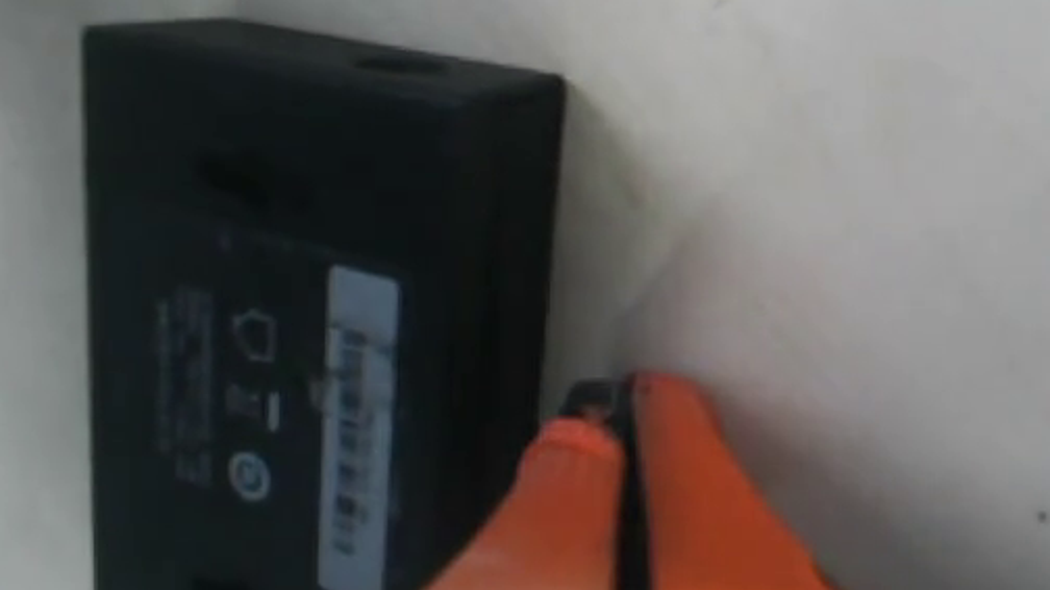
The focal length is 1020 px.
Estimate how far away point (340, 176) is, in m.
0.104
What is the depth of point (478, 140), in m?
0.100
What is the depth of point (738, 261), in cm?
11.7
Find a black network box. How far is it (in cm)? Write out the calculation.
Position in the image: (288, 349)
Endpoints: (90, 359), (544, 359)
Apparent size = 544 − 90 = 454 px
Real size ≈ 5.4 cm
Distance = focal length × real size ÷ apparent size = 1020 × 5.4 ÷ 454 = 12.1 cm
